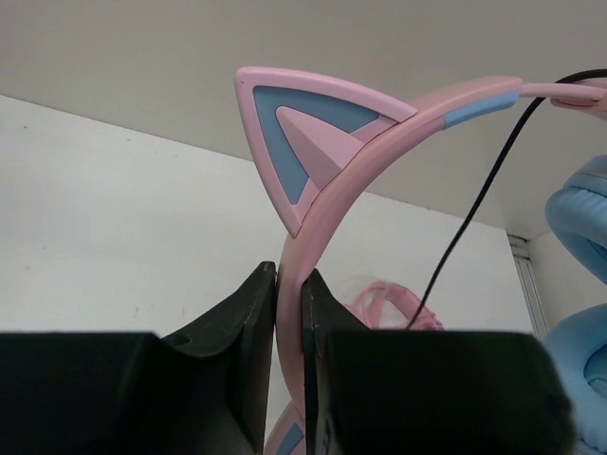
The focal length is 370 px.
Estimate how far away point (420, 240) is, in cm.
79.8
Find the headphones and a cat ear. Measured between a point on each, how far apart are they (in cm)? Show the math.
Headphones: pixel (323, 135), depth: about 10.4 cm
Cat ear: pixel (308, 122), depth: about 10.3 cm
Gap across the image: about 0.5 cm
Depth gap = 10.4 - 10.3 = 0.1 cm
Distance = sqrt(gap across the image^2 + depth gap^2) = sqrt(0.5^2 + 0.1^2) = 0.5 cm
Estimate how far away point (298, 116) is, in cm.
10.2
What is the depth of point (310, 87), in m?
0.10
